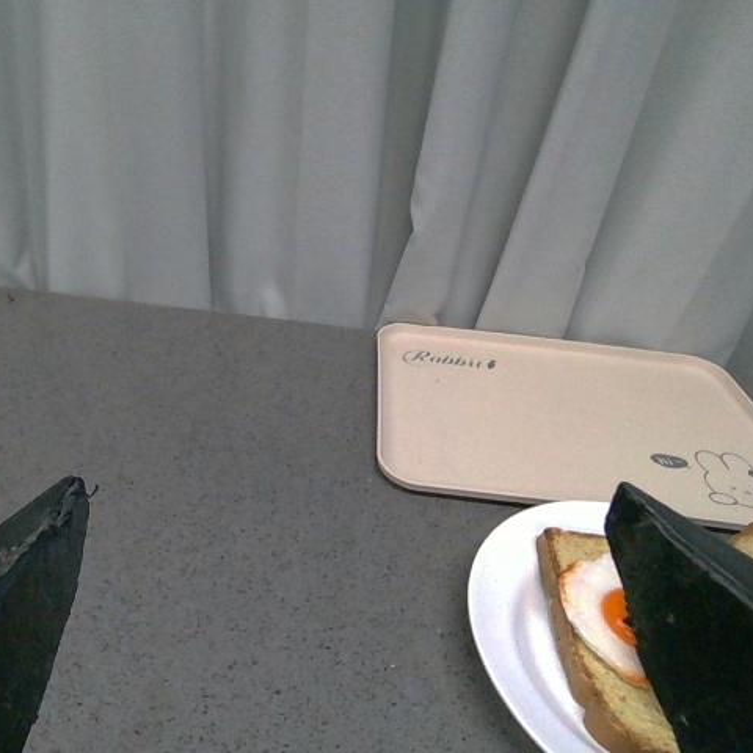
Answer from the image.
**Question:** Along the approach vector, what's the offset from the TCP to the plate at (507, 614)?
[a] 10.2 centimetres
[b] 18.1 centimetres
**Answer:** [b]

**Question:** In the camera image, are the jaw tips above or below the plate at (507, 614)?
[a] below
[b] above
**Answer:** [b]

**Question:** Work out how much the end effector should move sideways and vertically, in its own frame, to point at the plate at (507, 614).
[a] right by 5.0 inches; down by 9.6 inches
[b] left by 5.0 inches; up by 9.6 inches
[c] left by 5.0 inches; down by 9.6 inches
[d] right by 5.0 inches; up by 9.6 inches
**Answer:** [a]

